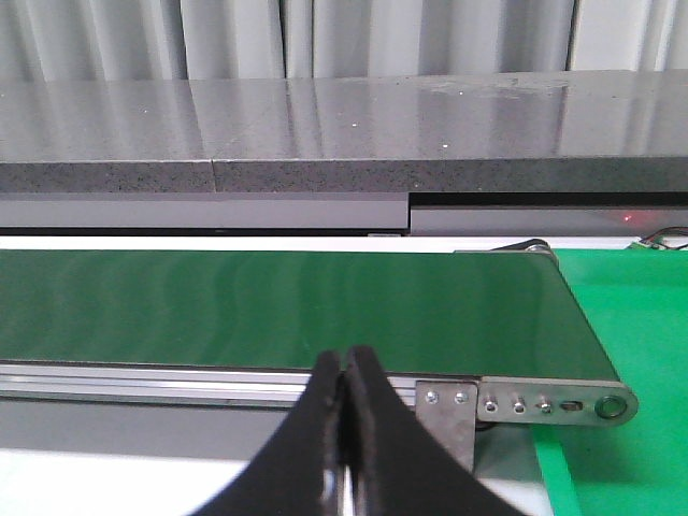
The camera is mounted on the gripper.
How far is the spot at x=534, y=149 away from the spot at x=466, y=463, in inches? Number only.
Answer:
16
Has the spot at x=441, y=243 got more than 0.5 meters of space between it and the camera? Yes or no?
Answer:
yes
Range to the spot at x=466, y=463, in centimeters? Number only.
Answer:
30
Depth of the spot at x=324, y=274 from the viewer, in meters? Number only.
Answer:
0.41
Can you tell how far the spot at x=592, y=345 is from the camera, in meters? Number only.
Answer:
0.31
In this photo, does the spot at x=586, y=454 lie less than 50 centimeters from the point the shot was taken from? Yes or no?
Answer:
yes
